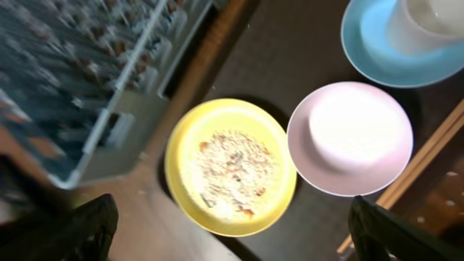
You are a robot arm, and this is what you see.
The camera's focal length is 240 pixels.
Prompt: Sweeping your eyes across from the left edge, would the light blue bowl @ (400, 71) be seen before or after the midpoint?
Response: after

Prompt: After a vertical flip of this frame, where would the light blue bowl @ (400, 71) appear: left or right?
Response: right

